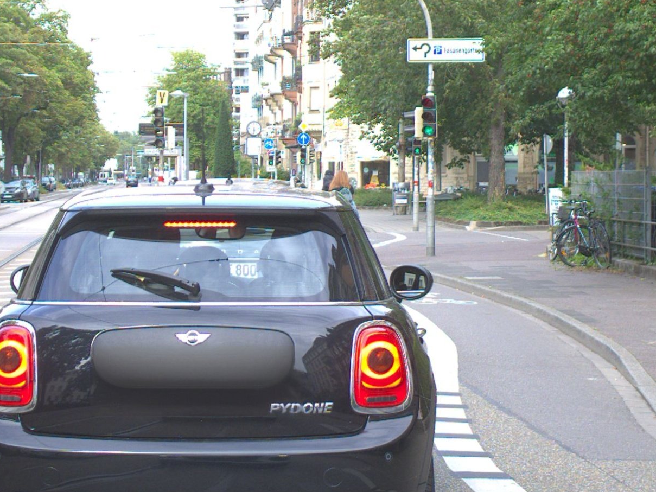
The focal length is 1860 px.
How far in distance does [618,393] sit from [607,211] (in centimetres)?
1678

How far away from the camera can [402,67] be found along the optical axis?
58472 mm

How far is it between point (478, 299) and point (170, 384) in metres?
16.8

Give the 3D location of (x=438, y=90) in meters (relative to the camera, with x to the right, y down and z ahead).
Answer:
(3.64, -5.10, 61.63)

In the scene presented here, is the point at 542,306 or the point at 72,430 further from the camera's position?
the point at 542,306

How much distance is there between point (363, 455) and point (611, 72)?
1627cm

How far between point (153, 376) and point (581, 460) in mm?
4565

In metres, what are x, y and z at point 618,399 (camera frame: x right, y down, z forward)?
(2.02, 1.06, 13.02)

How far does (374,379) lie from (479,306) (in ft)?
52.0

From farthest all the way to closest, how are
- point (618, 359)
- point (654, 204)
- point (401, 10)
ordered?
point (401, 10) → point (654, 204) → point (618, 359)

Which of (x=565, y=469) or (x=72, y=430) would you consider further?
(x=565, y=469)

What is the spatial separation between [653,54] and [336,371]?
1611cm

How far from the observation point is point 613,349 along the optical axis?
16212 millimetres

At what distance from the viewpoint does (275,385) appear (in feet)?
20.0

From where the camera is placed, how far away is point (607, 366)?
15.2m

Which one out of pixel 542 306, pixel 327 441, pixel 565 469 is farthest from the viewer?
pixel 542 306

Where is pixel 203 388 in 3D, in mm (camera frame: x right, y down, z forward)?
(-416, 471, 6204)

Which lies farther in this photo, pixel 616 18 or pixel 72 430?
pixel 616 18

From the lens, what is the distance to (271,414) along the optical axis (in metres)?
6.20

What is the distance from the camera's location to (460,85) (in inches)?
2364

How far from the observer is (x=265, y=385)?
20.4ft

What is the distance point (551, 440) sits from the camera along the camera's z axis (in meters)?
10.9

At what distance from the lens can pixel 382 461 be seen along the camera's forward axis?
615 centimetres
